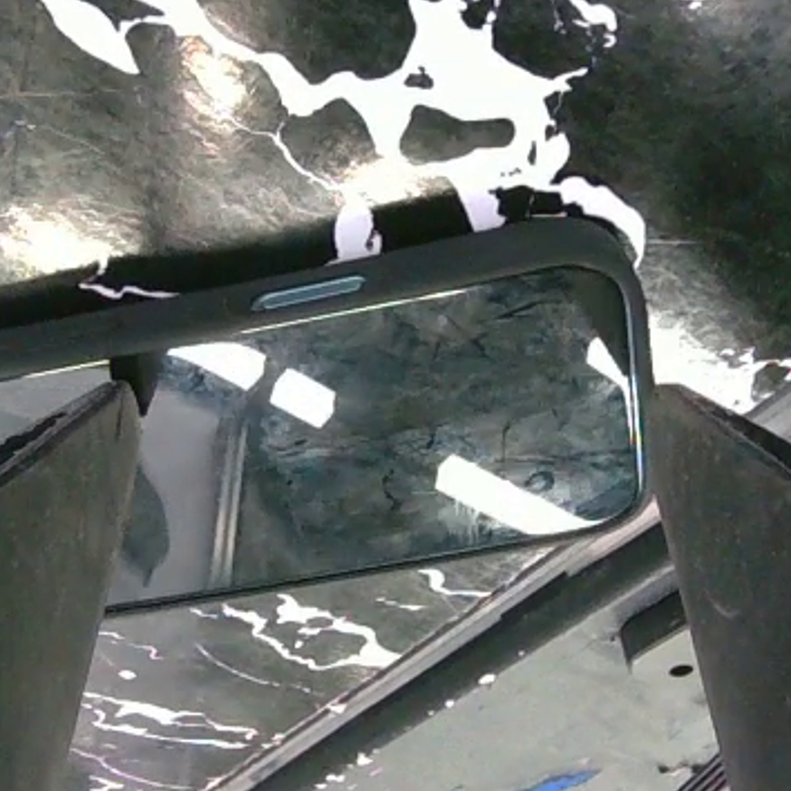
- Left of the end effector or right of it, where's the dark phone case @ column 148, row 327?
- Left.
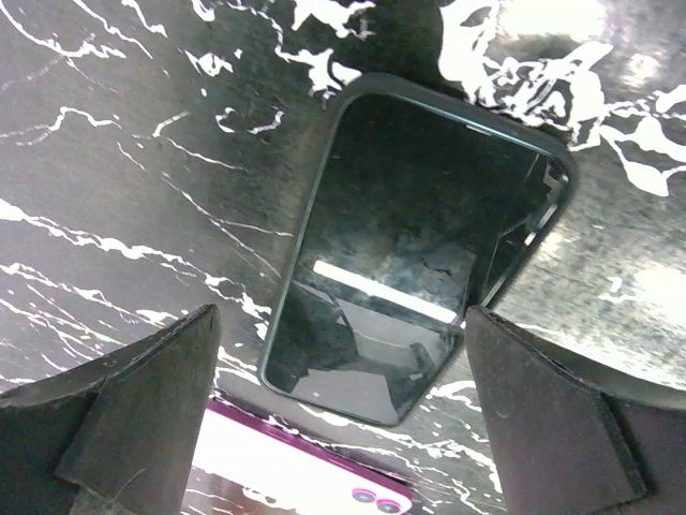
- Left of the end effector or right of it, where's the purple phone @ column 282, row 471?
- Left.
